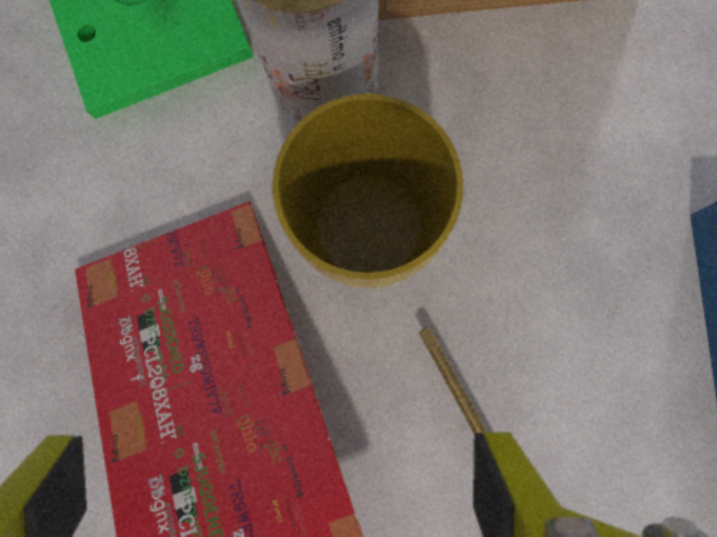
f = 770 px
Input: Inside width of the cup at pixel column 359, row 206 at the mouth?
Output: 66 millimetres
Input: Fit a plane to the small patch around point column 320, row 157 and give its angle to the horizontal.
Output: 84°
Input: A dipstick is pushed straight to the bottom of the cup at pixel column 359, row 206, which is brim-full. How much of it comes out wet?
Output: 82 millimetres
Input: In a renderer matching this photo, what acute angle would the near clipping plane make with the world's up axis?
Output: 82°
